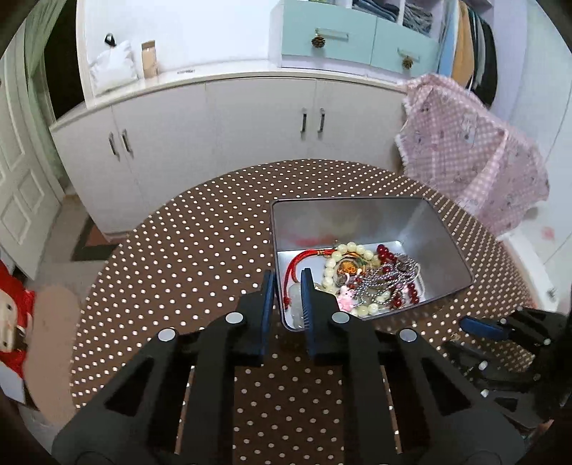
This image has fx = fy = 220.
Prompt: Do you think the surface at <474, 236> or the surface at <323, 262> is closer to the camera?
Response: surface at <323, 262>

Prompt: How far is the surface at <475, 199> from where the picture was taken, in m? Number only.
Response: 0.498

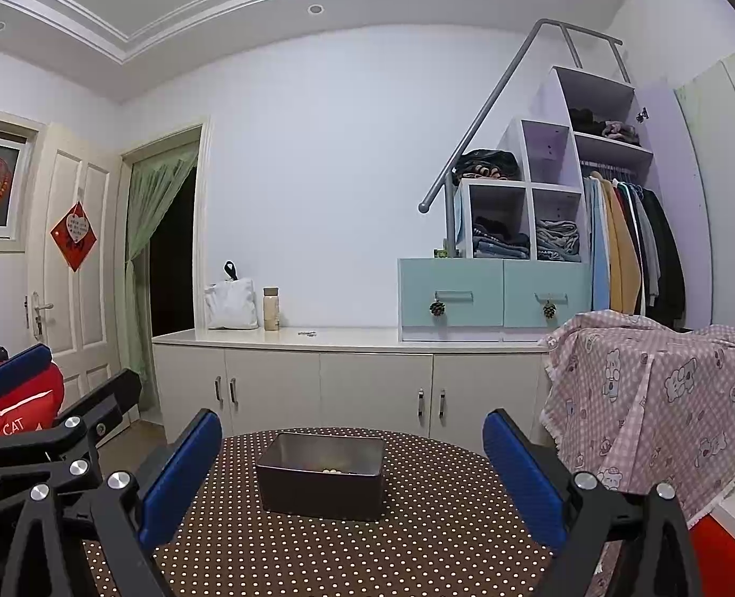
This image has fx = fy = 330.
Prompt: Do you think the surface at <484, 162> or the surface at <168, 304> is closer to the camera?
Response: surface at <484, 162>

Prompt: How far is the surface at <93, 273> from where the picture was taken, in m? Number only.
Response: 1.555

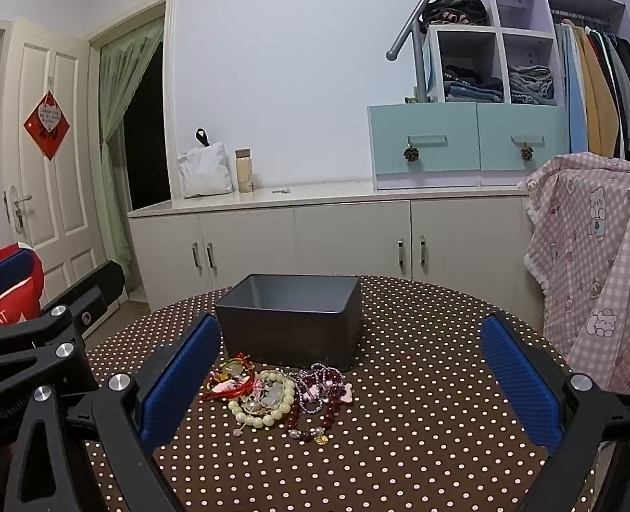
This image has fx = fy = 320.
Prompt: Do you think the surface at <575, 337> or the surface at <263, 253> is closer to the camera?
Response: surface at <575, 337>

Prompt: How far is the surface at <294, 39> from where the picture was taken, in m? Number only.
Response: 1.243

